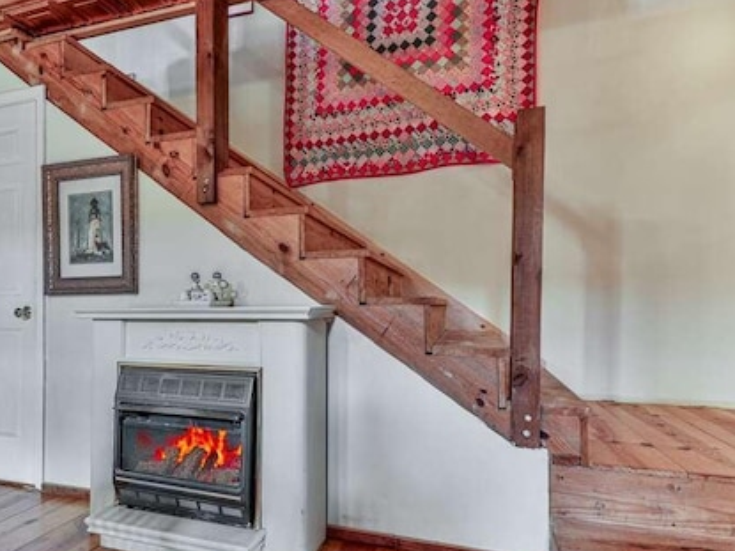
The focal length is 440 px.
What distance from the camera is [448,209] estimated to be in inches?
99.6

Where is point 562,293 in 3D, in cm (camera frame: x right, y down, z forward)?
(106, 9, 235)

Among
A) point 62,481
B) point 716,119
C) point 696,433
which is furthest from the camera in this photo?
point 62,481

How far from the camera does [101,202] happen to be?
240 centimetres

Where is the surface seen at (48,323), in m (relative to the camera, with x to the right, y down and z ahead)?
(-1.75, 0.26, 2.55)

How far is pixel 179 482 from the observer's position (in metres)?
1.95

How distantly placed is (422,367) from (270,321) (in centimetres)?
64

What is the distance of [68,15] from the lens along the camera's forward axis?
8.16ft

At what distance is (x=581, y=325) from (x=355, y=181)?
153cm

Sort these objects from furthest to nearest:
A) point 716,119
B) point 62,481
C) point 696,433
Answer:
point 62,481
point 716,119
point 696,433

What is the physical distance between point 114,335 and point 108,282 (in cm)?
40

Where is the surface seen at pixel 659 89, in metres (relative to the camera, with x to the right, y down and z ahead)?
(1.51, -0.96, 2.19)

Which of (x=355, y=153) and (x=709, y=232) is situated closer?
(x=709, y=232)

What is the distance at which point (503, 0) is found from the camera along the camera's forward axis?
7.83ft

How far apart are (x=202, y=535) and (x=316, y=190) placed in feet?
6.12

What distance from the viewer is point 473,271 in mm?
2502

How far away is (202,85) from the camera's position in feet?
7.10

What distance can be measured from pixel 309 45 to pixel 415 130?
0.90m

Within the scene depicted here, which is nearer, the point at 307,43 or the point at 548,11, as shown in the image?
the point at 548,11

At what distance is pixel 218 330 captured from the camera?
193cm

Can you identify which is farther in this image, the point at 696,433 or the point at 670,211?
the point at 670,211

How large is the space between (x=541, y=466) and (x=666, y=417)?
2.59ft

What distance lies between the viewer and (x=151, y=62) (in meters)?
3.05
